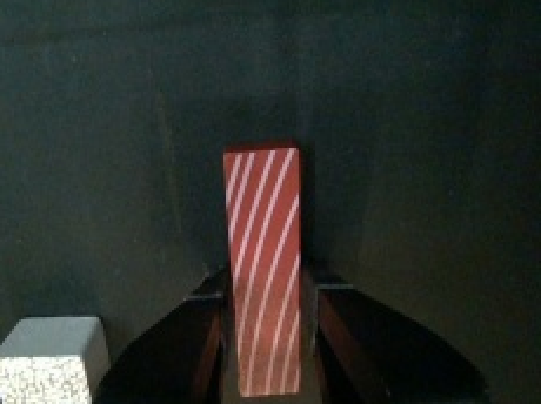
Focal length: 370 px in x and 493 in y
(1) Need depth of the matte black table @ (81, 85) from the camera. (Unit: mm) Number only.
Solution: 122
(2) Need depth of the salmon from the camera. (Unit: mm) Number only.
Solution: 127
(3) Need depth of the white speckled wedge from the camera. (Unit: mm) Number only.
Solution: 136
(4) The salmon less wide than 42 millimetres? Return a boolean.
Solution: True
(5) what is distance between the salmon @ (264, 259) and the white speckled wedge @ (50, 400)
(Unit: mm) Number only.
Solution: 89
